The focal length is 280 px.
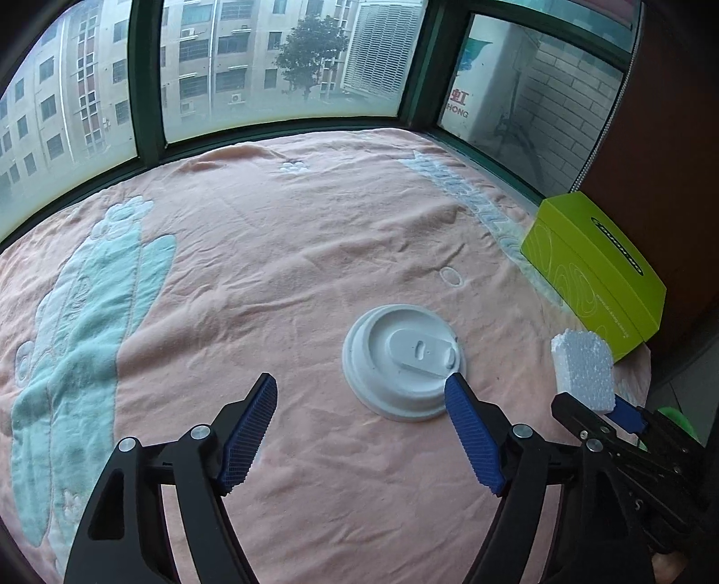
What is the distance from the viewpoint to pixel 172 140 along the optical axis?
0.35m

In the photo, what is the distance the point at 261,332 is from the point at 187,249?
0.429 feet

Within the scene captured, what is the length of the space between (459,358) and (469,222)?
0.23 meters

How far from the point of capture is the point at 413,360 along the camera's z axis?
0.588 ft

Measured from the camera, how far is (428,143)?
520mm

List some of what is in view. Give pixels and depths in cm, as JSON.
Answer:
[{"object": "lid", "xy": [402, 360], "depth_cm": 17.9}]

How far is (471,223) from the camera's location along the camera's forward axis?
1.106ft

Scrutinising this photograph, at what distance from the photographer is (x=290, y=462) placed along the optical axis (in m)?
0.14

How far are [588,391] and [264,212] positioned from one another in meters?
0.34

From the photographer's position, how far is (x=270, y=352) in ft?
0.61

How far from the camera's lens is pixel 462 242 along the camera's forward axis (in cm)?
30.4

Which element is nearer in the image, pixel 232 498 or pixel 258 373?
pixel 232 498

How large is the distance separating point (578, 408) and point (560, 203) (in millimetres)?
260

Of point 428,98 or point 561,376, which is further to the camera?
point 428,98

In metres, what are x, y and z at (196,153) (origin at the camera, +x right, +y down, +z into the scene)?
(-0.279, -0.262, 0.363)

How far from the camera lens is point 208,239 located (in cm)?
24.4

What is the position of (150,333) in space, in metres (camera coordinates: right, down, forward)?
(-0.161, 0.021, 0.170)

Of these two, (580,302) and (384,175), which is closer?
(580,302)
